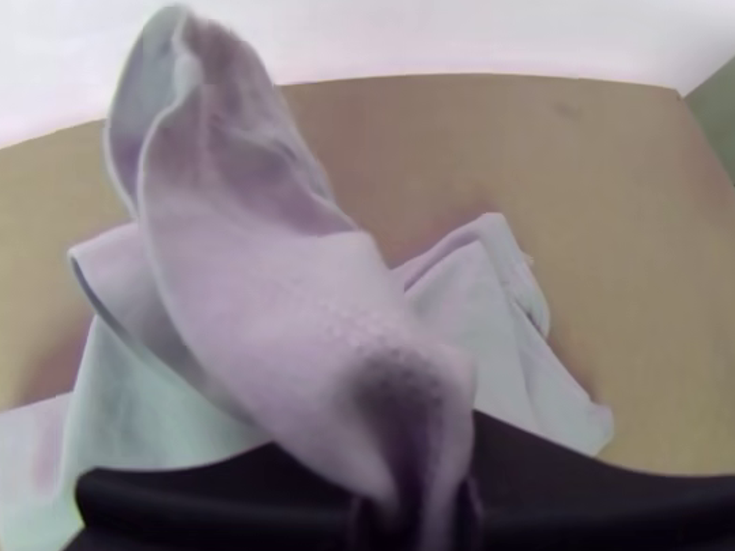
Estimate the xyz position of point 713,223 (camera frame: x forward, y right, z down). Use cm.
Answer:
(45.4, 41.4, -6.6)

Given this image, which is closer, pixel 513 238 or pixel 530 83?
pixel 513 238

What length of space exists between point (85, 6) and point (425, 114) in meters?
0.26

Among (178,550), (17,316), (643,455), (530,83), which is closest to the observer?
(178,550)

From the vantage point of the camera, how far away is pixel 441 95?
1.172 feet

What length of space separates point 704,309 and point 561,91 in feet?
0.89

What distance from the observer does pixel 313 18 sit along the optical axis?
29.4cm

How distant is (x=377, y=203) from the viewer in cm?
30.2

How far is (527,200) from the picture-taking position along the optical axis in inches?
13.69

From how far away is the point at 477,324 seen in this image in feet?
0.93

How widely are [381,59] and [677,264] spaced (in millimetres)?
342

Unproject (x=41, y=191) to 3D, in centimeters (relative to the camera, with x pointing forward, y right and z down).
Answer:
(23.0, -19.8, -5.1)

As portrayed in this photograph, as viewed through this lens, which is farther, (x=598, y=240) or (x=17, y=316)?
(x=598, y=240)

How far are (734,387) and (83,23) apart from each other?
2.078 ft

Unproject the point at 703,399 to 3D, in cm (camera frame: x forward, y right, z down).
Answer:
(34.9, 31.2, 11.7)

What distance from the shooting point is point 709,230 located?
0.44m

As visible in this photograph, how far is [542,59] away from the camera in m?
0.44

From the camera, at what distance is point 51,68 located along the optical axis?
0.732 feet

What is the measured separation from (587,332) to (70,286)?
1.136 feet

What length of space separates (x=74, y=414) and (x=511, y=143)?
362mm

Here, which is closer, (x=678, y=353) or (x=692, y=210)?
(x=678, y=353)

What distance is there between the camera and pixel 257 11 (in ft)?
0.88

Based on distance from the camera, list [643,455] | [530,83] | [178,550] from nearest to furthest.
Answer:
1. [178,550]
2. [643,455]
3. [530,83]
